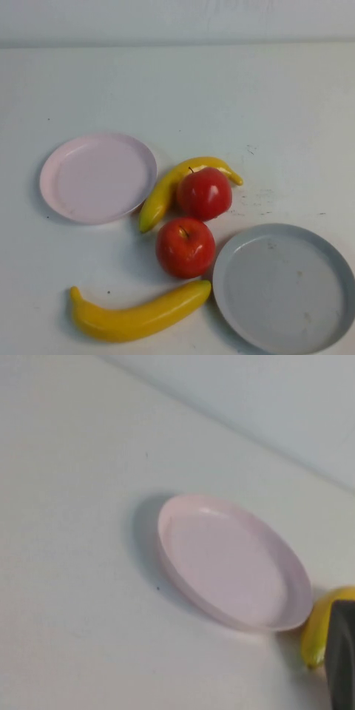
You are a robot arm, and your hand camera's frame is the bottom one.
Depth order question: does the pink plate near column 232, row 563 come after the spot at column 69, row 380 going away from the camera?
No.
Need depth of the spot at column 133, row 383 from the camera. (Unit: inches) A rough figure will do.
Looks like 27 inches.
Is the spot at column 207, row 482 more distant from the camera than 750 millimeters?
No.
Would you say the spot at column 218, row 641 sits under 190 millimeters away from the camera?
No.
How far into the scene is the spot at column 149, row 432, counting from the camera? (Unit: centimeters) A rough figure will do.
The camera is 60 centimeters from the spot at column 149, row 432.
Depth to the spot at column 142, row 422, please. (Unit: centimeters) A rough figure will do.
Estimated at 61 centimeters.
